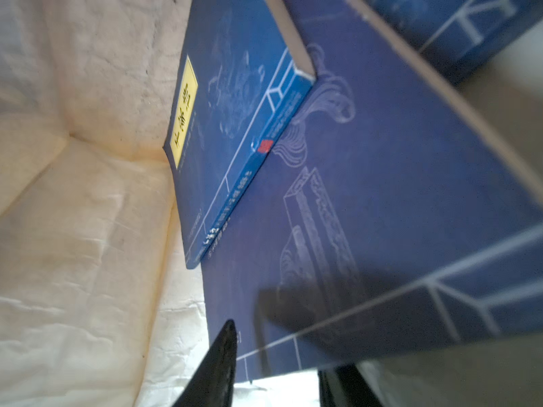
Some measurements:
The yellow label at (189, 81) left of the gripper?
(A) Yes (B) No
(A) Yes
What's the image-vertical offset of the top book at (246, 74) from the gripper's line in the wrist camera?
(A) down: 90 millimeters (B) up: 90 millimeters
(B) up: 90 millimeters
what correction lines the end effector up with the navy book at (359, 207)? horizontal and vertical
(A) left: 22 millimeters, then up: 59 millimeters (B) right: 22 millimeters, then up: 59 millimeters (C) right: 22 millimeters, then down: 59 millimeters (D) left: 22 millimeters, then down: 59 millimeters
(B) right: 22 millimeters, then up: 59 millimeters
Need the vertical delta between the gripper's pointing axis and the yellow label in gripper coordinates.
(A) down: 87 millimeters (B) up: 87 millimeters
(B) up: 87 millimeters
